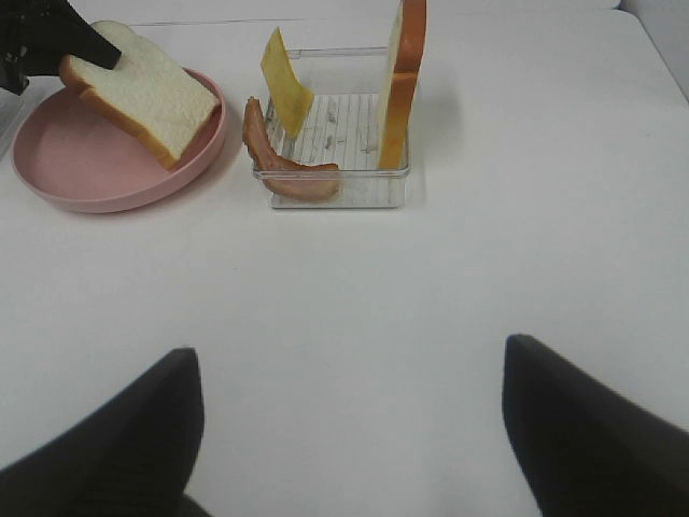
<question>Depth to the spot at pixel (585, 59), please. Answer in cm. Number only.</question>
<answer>59.8</answer>
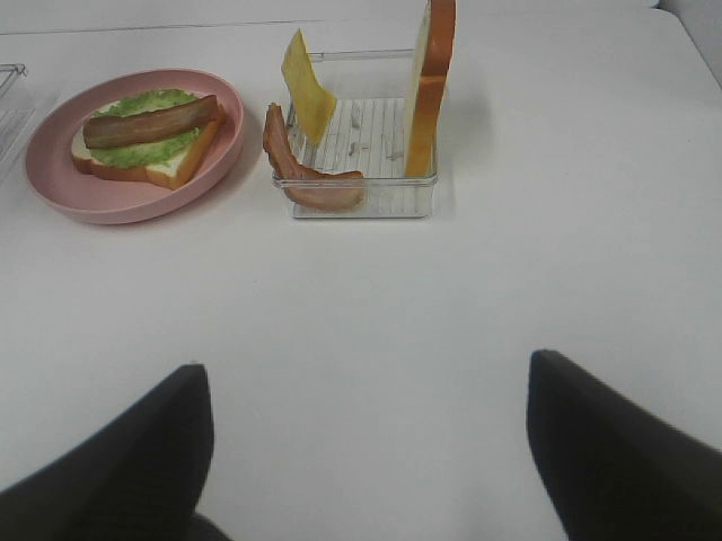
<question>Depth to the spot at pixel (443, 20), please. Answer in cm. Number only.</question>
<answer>41.3</answer>
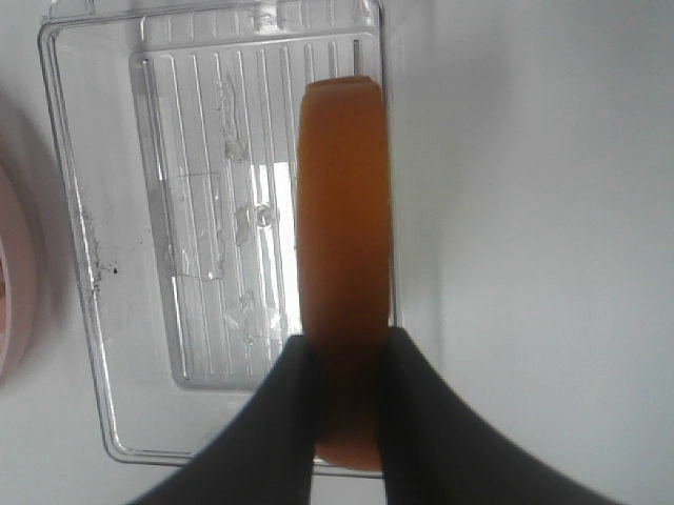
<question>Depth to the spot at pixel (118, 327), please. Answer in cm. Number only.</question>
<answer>28.7</answer>
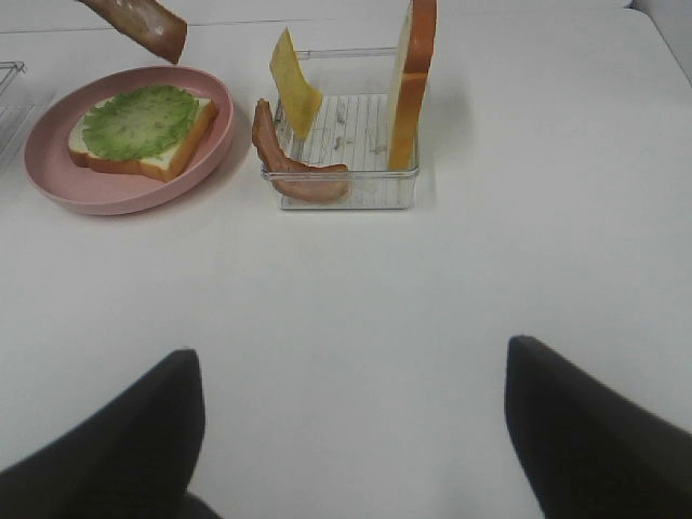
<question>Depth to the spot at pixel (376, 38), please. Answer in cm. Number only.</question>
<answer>64.9</answer>
